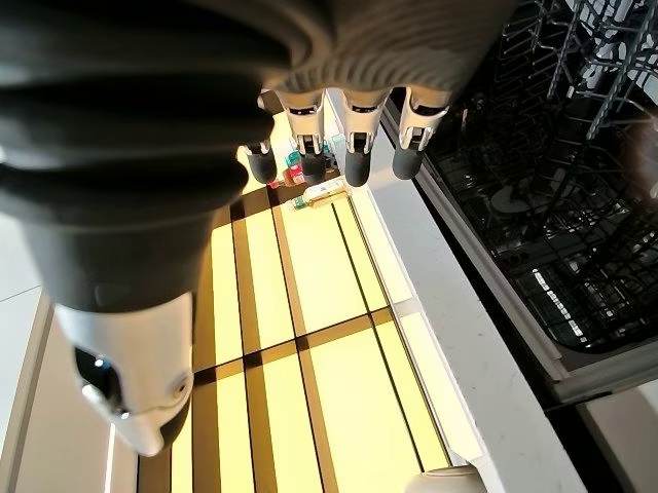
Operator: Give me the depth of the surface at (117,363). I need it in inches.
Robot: 2.6 inches.
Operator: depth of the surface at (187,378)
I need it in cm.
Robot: 7.8 centimeters.
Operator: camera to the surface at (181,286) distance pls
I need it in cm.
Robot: 6.6 centimeters.
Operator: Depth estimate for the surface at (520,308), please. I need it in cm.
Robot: 20.9 centimeters.
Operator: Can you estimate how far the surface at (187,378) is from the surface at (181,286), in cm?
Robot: 2.7 centimeters.
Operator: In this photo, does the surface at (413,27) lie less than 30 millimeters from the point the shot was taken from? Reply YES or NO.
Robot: NO.
